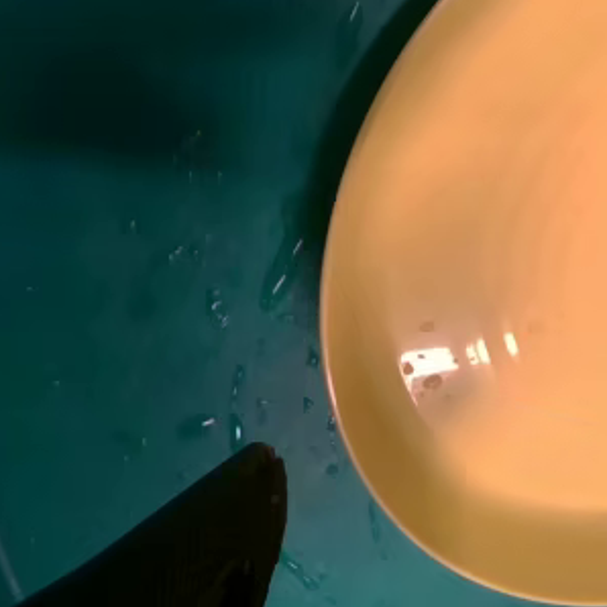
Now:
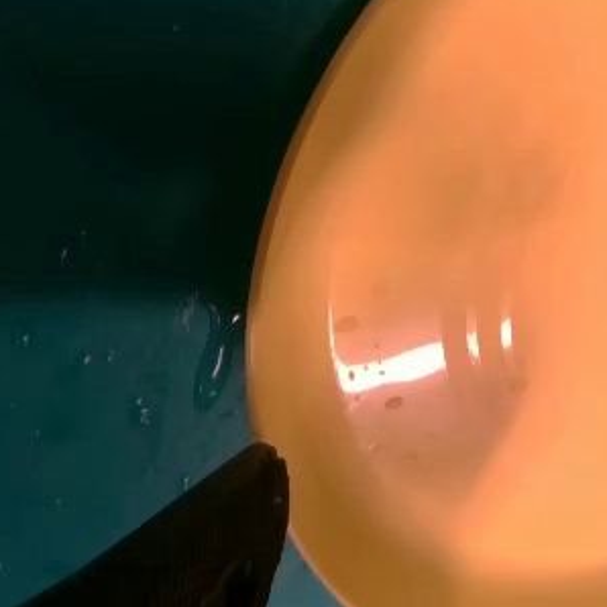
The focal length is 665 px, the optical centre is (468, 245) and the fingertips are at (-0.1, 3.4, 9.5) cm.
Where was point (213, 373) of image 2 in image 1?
[274, 289]
